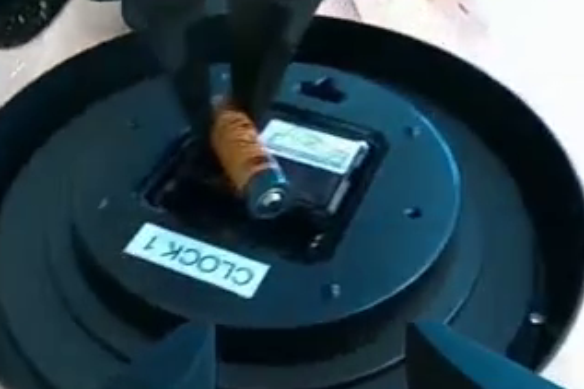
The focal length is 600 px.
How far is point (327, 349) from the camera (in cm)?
16.1
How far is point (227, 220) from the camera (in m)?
0.178
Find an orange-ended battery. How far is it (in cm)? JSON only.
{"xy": [249, 165], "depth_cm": 17.3}
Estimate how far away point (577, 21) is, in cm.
34.2
